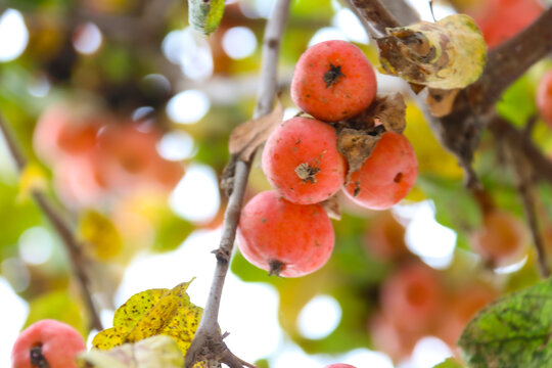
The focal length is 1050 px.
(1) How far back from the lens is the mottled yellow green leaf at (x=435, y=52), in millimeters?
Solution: 325 millimeters
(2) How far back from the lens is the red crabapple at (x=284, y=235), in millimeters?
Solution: 347 millimeters
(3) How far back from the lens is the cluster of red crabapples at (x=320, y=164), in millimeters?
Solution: 337 millimeters
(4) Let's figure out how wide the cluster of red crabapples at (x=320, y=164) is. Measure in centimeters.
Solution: 4.9 centimeters
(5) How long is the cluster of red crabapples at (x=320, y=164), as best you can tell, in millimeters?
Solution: 79 millimeters
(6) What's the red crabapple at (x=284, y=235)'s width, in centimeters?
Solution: 3.2 centimeters
